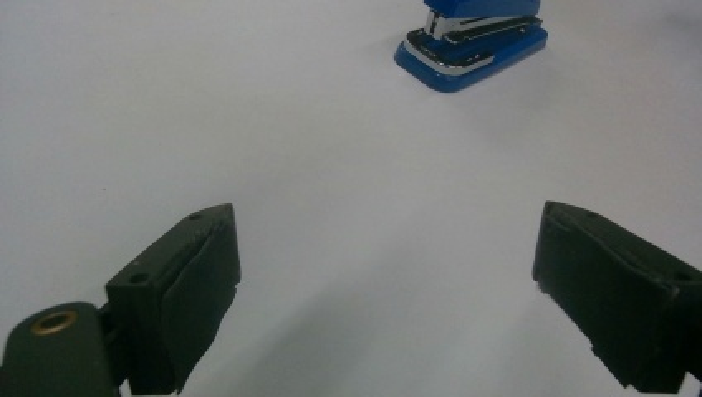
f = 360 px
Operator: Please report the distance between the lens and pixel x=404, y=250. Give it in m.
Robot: 0.164 meters
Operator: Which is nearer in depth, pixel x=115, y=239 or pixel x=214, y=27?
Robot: Pixel x=115, y=239
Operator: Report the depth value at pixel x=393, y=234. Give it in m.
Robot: 0.170 meters
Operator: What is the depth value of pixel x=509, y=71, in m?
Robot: 0.270 meters
